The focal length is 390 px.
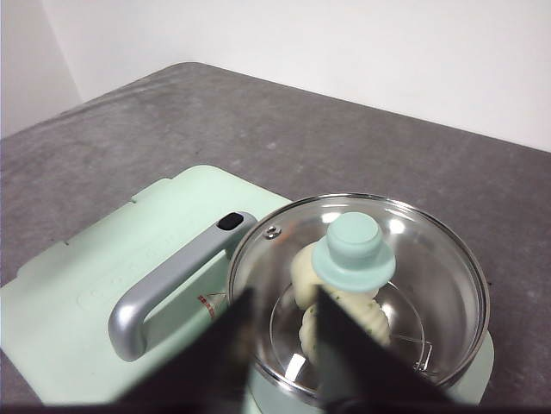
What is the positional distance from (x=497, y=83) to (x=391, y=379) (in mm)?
617

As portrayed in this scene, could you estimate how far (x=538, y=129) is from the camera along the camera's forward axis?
1.879 ft

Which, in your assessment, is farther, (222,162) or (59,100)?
(59,100)

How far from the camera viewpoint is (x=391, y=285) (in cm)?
30.0

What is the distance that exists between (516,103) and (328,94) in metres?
0.326

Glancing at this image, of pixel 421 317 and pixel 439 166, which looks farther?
pixel 439 166

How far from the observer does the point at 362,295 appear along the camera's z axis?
25.5cm

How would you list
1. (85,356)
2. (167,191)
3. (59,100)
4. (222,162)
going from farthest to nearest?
(59,100) → (222,162) → (167,191) → (85,356)

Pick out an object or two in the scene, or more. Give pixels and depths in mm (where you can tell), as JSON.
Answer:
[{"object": "glass lid", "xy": [362, 284]}, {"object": "green knob", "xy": [353, 251], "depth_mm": 214}]

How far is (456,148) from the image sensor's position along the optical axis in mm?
596

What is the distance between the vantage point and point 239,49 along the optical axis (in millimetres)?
839

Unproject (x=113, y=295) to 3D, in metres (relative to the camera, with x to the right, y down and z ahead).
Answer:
(-0.135, 0.072, 0.311)

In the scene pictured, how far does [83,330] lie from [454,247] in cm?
27.0

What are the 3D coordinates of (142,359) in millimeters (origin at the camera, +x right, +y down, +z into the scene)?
(-96, 106, 268)

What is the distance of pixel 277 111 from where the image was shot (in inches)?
28.65

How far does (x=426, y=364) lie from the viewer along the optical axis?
0.258 meters

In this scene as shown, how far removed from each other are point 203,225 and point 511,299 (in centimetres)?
31.3

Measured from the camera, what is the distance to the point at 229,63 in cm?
87.7
